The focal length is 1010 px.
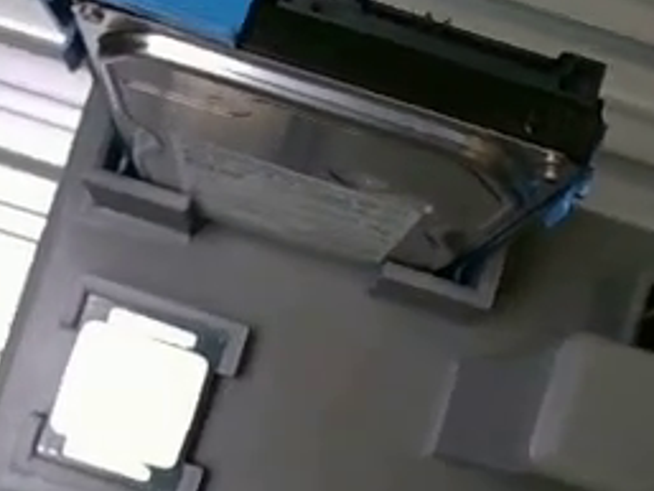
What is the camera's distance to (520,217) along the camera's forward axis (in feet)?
0.735

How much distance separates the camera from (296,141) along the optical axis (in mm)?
212

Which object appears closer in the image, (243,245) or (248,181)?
(248,181)

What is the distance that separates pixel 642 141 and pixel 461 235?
136mm

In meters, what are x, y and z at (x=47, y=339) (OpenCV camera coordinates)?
(-0.092, 0.031, 0.321)

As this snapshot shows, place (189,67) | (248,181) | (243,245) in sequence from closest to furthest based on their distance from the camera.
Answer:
(189,67)
(248,181)
(243,245)

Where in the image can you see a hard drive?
(309, 120)

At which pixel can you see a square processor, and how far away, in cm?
(131, 395), 30.7 cm

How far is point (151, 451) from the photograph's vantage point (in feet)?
0.999

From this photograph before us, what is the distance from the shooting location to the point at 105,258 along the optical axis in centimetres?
32.7

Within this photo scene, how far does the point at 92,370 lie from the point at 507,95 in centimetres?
17.1

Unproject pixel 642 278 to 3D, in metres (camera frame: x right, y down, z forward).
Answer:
(0.092, 0.010, 0.304)

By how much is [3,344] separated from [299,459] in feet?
0.343

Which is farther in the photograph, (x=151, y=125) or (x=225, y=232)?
(x=225, y=232)

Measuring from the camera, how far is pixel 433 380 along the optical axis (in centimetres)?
33.0

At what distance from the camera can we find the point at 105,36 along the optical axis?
19.9cm

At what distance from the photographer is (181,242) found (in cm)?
33.0

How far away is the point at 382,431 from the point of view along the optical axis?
32.5cm

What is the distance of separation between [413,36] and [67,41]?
0.070 metres
